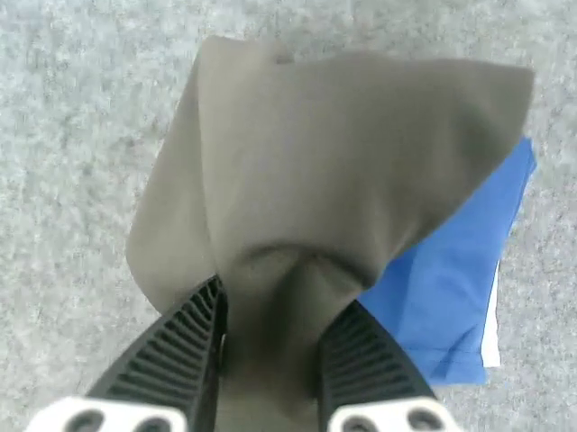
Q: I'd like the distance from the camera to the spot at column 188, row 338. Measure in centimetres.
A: 9.8 cm.
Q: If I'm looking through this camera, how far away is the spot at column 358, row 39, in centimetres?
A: 27.4 cm.
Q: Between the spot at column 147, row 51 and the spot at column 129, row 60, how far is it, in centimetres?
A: 1.3 cm.
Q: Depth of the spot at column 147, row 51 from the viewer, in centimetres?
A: 25.6 cm.
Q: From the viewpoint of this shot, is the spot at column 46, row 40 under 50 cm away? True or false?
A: True.
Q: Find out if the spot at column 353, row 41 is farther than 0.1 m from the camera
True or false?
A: True.
